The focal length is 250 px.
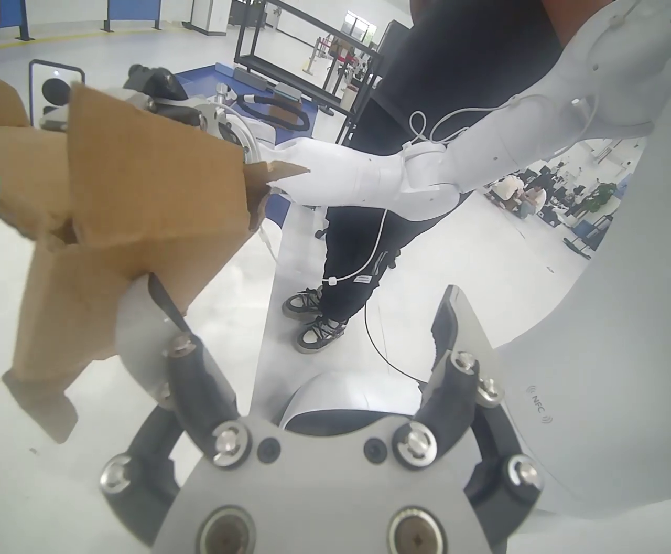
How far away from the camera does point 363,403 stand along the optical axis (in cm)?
75.2

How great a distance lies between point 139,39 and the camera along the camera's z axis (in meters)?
3.26

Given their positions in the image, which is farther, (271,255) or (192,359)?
(271,255)

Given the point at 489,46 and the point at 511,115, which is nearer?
the point at 511,115

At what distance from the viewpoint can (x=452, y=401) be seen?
0.07 meters

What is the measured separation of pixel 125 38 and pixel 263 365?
4.98 metres

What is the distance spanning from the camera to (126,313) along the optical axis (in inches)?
3.22

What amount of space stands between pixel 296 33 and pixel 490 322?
20.428 feet

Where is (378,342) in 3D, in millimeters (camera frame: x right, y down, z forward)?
(301, 380, 1437)

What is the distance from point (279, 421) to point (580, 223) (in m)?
6.91

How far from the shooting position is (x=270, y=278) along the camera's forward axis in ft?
1.64

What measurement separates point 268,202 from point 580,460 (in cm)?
69.8

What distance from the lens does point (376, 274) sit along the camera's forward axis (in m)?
0.85

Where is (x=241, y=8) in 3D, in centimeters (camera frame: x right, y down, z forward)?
(-189.3, -598.6, 514.4)

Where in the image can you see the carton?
(137,178)

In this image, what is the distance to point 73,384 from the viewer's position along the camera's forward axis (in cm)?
27.1

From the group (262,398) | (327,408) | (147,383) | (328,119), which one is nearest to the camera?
(147,383)

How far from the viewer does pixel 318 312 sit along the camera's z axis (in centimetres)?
128.3
